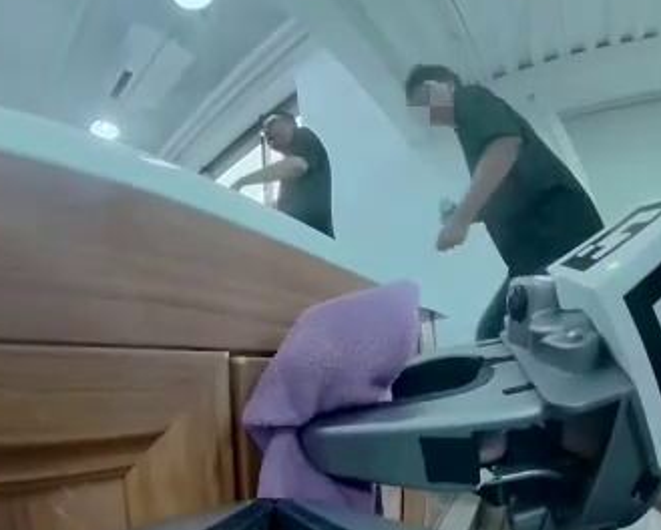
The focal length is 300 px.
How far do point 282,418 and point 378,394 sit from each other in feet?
0.142

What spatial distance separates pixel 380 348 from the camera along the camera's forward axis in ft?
0.413

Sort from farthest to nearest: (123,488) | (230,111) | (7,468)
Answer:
(230,111), (123,488), (7,468)

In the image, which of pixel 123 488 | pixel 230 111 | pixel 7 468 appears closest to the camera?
pixel 7 468

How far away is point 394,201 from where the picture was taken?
2797 mm

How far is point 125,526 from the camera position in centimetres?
6.9

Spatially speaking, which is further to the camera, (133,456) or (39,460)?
(133,456)

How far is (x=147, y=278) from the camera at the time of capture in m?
0.111

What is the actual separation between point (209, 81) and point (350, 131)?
2.526 metres

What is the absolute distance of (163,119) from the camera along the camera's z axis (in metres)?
4.548

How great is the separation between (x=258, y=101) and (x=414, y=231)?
3341mm

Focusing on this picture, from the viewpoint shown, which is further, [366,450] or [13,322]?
[366,450]

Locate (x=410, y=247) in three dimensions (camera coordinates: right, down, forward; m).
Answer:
(0.666, -0.153, 2.625)

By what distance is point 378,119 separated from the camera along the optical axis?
3.084 m

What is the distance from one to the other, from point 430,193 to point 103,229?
278.2 centimetres

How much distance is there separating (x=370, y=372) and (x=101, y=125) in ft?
19.895

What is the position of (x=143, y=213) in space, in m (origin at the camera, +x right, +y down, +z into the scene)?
(-0.079, -0.026, 0.119)

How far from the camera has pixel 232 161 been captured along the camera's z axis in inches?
194.52

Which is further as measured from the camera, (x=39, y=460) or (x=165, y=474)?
(x=165, y=474)

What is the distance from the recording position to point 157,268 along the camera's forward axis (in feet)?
0.383

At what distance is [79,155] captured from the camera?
0.102 meters

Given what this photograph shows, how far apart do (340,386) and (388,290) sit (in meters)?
0.052

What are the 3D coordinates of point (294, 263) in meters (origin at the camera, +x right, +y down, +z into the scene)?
(-0.023, -0.001, 0.196)
